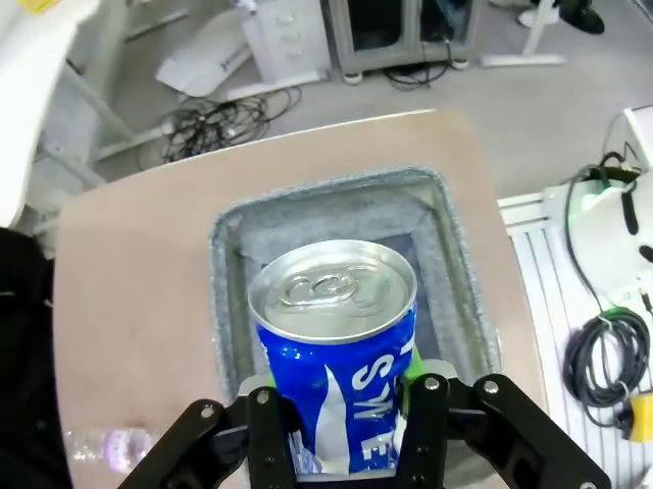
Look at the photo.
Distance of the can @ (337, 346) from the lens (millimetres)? Approximately 98 millimeters.
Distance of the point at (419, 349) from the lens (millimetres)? Approximately 349 millimeters.
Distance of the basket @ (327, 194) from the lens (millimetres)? Approximately 347 millimeters.
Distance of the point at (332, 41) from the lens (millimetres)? Approximately 1424 millimeters.
